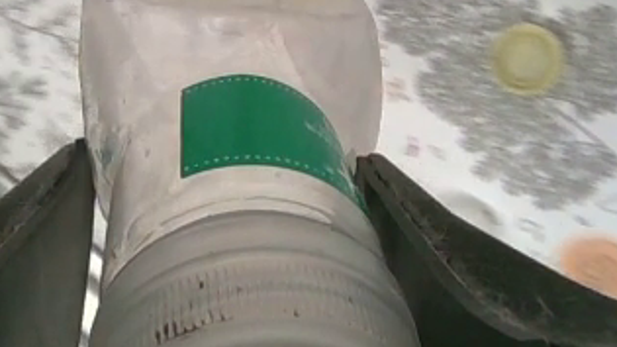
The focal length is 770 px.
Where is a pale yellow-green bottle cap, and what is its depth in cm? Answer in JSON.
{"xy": [525, 57], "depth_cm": 33.7}
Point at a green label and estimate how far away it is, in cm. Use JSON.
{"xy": [263, 128], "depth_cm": 11.4}
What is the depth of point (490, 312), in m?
0.074
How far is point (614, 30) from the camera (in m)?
0.325
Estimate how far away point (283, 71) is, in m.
0.127
